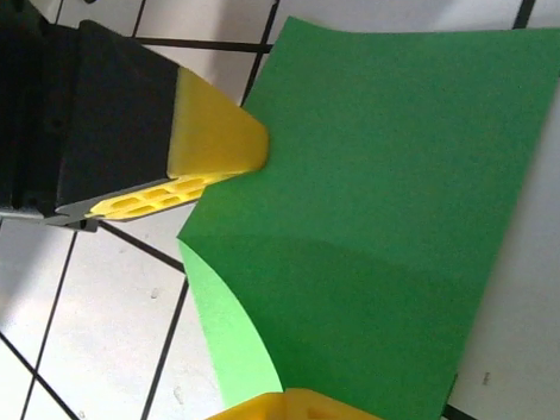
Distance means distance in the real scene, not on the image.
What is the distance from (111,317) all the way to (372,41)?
176mm

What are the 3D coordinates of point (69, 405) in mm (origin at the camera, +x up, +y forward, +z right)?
(-105, 243, -113)

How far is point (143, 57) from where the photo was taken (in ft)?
0.478

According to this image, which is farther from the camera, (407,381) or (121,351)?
(121,351)

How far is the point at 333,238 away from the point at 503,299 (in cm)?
5.1

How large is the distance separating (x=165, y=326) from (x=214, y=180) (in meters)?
0.083

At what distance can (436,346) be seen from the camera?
12.8cm

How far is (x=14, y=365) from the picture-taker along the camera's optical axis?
0.934 feet

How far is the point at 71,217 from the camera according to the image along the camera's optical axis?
6.12 inches

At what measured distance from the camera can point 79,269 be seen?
25.8 centimetres

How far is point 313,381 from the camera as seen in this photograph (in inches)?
5.06

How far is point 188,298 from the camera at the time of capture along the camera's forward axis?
203 mm

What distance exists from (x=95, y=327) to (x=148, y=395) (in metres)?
0.054

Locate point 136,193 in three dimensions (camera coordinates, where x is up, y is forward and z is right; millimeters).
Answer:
(5, 147, -45)

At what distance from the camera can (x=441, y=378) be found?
12.7cm

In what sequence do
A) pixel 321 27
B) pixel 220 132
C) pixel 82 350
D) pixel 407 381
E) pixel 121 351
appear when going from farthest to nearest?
pixel 82 350 → pixel 121 351 → pixel 321 27 → pixel 220 132 → pixel 407 381

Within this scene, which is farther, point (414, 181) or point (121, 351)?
point (121, 351)

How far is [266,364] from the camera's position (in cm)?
13.2

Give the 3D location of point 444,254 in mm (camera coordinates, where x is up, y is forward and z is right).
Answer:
(-13, 134, 47)

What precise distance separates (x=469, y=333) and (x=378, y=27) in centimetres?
10.7

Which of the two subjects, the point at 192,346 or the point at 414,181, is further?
the point at 192,346

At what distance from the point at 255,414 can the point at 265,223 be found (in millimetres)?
80

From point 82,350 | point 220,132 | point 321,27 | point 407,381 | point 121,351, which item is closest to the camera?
point 407,381
